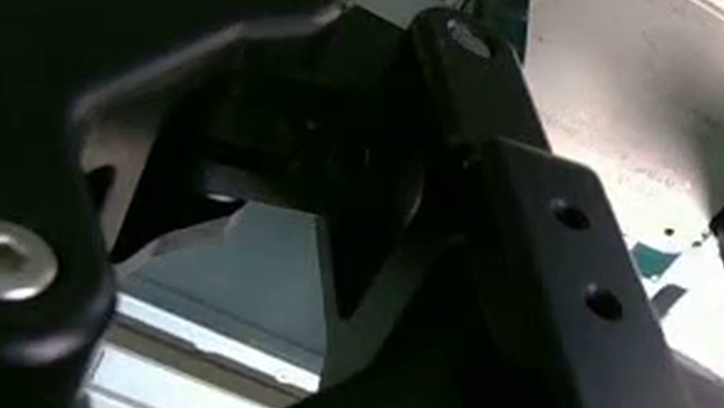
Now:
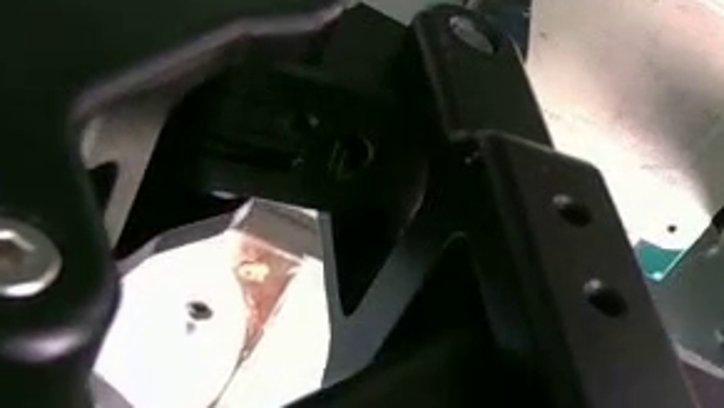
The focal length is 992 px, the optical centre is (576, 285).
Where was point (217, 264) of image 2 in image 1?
hidden
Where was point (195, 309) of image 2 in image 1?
hidden
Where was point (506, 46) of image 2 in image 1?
on the gripper
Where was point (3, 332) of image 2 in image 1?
on the gripper
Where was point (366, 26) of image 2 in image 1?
on the gripper
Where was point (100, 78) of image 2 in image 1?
on the gripper
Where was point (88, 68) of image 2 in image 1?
on the gripper
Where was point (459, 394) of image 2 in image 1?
on the gripper
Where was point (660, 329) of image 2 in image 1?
on the gripper
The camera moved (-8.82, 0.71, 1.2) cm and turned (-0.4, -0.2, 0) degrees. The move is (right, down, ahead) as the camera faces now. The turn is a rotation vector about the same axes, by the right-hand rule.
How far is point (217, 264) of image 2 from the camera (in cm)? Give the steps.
In image 1: hidden, so can't triangulate
Estimated depth ≈ 45.2 cm
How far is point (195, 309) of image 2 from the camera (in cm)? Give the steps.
In image 1: hidden, so can't triangulate
Estimated depth ≈ 46.5 cm
